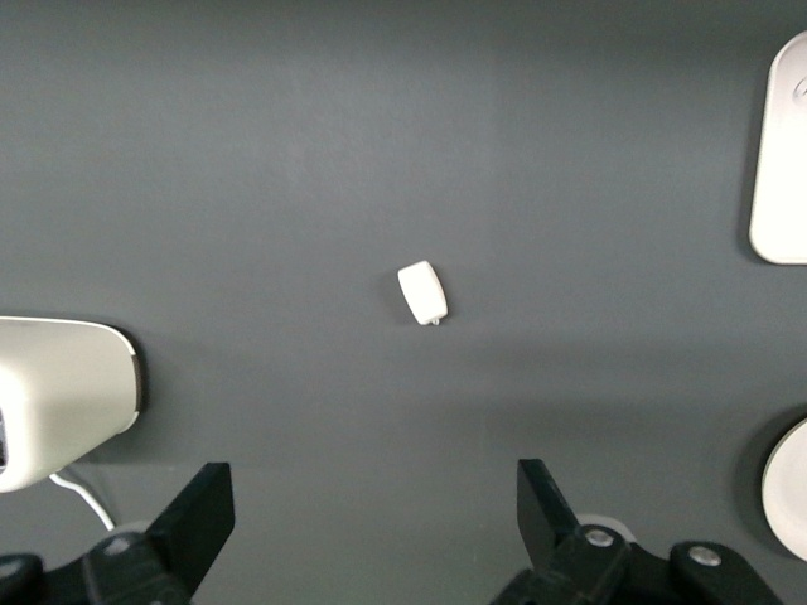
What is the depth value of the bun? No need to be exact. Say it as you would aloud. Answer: Five hundred eight millimetres.
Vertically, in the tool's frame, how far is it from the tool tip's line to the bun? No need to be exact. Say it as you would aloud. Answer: Up: fifty millimetres.
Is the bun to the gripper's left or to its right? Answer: Right.
